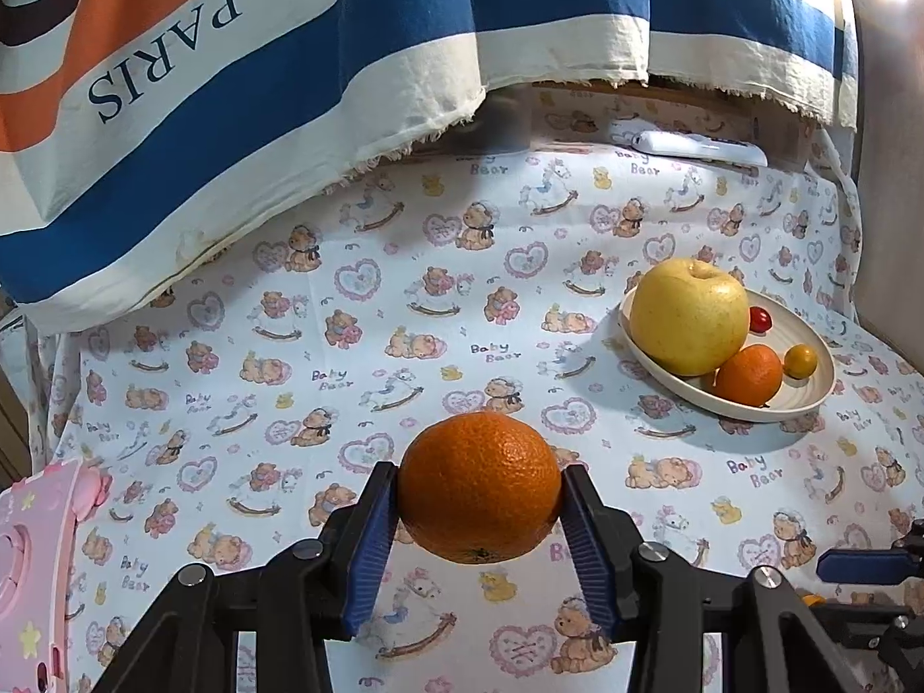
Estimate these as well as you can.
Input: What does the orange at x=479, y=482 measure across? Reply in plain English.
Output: 4.5 centimeters wide.
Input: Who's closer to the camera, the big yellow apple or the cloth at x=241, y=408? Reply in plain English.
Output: Pretty sure it's the big yellow apple.
